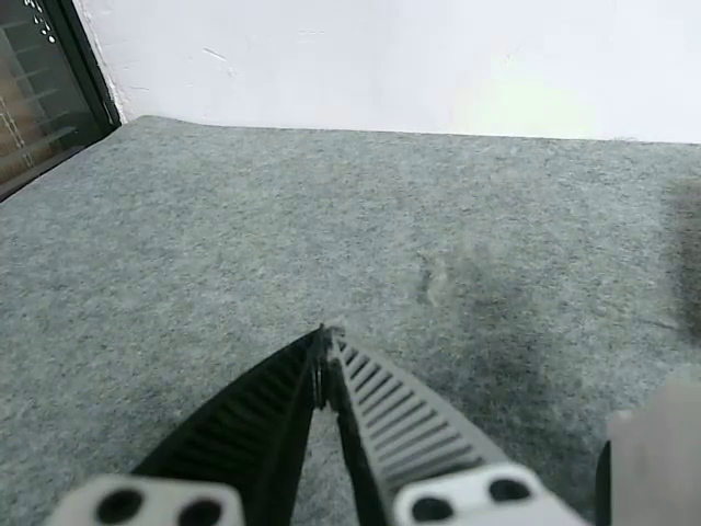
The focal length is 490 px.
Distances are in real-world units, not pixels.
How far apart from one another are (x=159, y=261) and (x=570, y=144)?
0.34m

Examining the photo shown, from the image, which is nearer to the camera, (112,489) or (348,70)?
(112,489)

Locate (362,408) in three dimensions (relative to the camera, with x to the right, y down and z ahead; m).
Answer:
(0.002, 0.029, 0.100)

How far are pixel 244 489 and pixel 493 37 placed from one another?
1.301 feet

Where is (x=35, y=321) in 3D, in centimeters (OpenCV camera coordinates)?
(-19.4, 3.5, 30.4)

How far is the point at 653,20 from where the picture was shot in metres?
0.35

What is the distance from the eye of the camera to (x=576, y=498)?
193 mm

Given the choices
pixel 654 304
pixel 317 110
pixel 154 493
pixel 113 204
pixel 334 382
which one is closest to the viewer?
pixel 154 493

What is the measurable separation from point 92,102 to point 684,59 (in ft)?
1.75

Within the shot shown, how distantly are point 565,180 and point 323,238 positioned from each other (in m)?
0.19

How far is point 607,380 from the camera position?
23.2cm

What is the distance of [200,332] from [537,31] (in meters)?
0.33

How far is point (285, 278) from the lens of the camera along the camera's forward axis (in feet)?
1.03

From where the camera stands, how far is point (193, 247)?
1.156ft

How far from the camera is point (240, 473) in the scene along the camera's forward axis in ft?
0.27

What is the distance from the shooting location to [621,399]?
224 millimetres

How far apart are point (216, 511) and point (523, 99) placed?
1.360ft

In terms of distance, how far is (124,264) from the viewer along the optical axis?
343 millimetres

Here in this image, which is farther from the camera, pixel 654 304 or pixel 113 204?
pixel 113 204

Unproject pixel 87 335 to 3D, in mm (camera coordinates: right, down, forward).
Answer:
(-155, 42, 291)

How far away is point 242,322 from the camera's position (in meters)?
0.29

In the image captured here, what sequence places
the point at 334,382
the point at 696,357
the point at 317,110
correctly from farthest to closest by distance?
the point at 317,110
the point at 696,357
the point at 334,382

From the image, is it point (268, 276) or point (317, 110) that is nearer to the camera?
point (268, 276)
